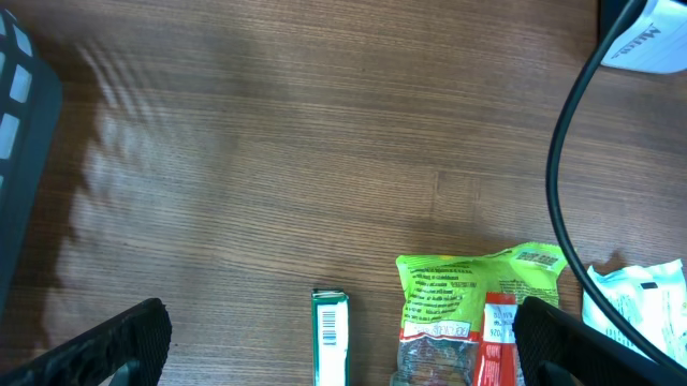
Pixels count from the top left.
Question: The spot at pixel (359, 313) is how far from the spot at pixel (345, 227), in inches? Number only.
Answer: 2.6

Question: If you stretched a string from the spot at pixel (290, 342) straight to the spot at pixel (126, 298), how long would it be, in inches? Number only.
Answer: 4.9

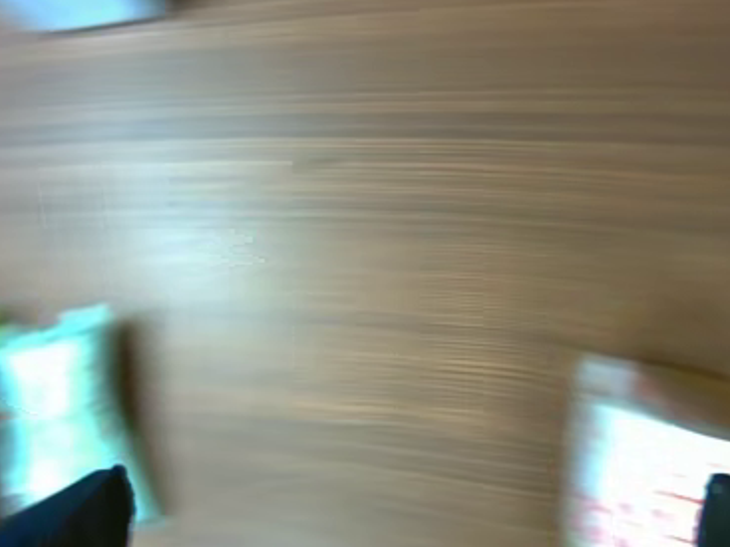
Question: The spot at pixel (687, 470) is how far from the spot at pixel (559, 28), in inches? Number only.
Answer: 8.3

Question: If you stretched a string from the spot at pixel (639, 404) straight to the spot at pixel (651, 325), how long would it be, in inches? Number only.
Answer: 2.5

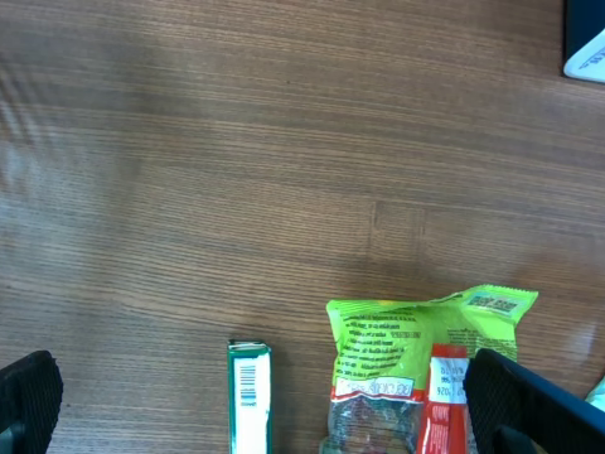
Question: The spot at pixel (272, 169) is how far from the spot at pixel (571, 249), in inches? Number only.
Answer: 9.0

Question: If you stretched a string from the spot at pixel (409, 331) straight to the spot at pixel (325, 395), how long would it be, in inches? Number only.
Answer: 2.8

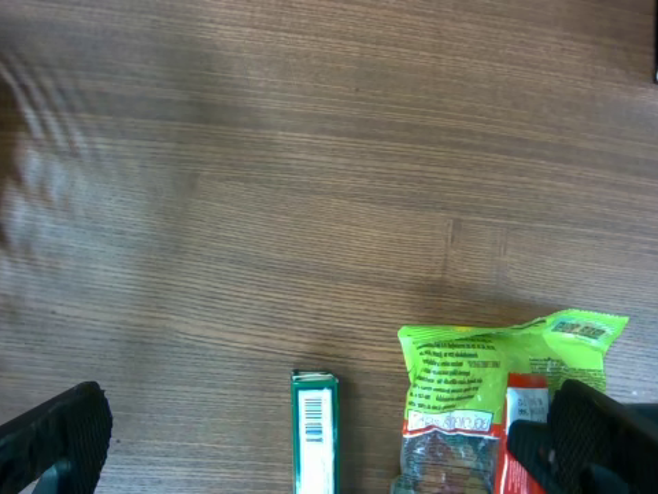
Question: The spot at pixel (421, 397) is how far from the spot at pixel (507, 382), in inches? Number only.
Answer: 1.9

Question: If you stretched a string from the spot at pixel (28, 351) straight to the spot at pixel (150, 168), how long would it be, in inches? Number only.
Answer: 5.0

